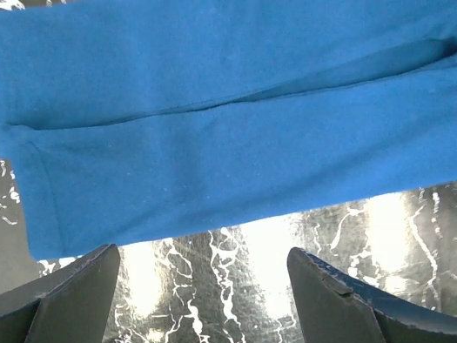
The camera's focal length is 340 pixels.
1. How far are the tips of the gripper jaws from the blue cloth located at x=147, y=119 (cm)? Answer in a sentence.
Right now, the blue cloth located at x=147, y=119 is 17.8 centimetres from the gripper tips.
